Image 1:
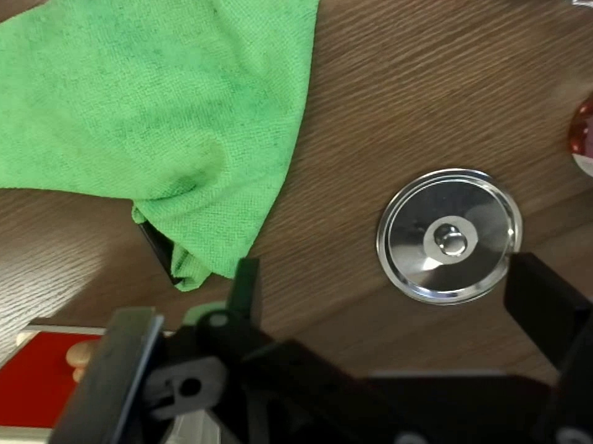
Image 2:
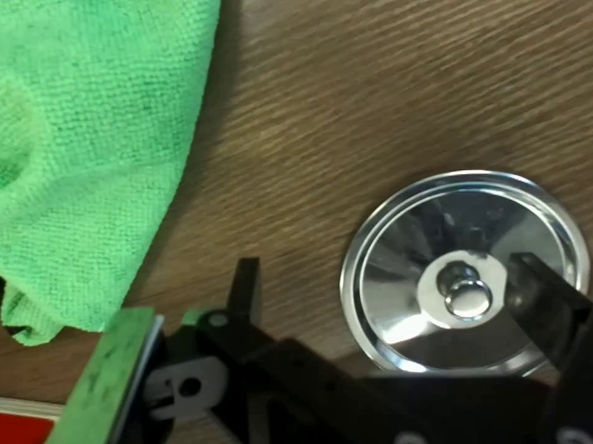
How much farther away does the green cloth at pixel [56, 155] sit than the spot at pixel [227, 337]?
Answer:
4.0 centimeters
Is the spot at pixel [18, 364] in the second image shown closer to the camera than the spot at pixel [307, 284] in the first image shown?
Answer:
yes
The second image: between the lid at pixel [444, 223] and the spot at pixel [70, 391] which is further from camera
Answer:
the spot at pixel [70, 391]
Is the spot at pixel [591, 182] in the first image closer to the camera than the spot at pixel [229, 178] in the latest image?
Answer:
no
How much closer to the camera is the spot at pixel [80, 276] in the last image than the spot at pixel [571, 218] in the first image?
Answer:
12.5 centimeters
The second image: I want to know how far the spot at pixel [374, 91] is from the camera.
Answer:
16.9 centimeters
